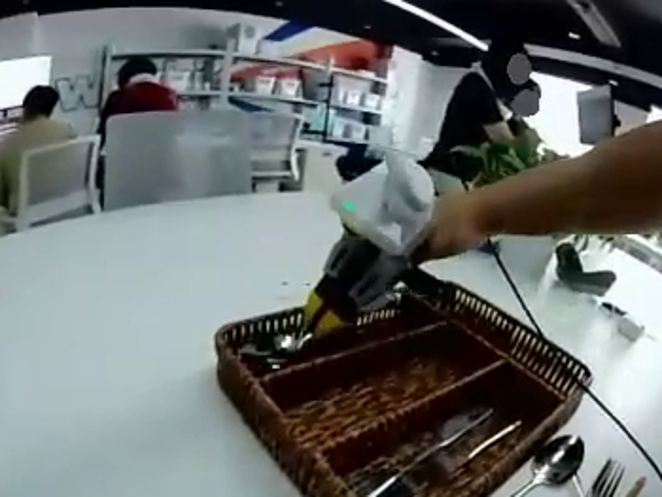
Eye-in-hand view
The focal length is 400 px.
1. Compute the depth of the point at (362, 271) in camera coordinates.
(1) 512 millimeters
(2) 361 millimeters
2
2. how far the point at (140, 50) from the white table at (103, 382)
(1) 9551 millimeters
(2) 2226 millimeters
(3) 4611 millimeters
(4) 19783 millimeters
3
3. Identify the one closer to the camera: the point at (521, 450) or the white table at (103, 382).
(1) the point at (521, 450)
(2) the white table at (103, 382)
1
